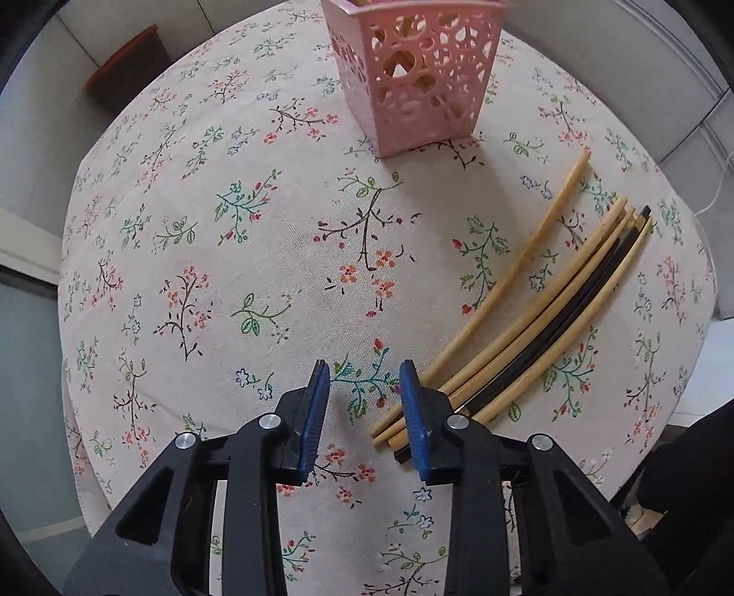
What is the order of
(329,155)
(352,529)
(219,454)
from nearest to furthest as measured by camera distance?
(219,454), (352,529), (329,155)

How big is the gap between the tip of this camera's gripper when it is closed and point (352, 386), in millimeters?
10

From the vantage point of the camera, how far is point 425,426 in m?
0.076

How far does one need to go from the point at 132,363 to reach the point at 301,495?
0.143 meters

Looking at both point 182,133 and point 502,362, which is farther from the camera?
point 182,133

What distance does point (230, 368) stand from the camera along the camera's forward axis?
0.451ft

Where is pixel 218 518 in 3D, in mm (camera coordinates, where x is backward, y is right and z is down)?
(-116, -92, 135)

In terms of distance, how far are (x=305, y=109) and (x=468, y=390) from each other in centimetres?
21.1

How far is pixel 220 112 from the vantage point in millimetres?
180

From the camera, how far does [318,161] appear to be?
0.523 feet

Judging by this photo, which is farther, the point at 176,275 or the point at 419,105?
the point at 176,275

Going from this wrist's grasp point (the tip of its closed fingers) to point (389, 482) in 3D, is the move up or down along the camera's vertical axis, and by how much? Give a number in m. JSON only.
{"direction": "down", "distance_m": 0.058}

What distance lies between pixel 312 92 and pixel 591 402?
28.8 cm

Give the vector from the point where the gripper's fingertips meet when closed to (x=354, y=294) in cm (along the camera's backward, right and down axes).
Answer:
(-1.1, -0.6, -3.8)

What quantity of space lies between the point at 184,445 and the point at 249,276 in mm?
104

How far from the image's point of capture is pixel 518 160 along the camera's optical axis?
0.151 m

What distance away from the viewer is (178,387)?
13.7 cm

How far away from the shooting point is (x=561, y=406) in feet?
0.398

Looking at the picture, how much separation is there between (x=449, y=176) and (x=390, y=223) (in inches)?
1.90

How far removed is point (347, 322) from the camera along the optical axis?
5.46 inches

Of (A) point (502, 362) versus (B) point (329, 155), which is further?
(B) point (329, 155)

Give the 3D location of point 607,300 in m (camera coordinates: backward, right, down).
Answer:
(-0.129, 0.150, 0.000)

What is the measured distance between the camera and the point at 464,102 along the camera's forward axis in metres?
0.132

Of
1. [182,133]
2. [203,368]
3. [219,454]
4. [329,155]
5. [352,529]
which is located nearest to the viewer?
[219,454]

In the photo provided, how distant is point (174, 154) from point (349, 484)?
27.3 centimetres

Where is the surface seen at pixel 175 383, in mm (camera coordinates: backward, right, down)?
(-138, -116, 51)

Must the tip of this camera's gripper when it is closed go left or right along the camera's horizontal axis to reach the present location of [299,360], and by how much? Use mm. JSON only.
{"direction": "left", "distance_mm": 34}
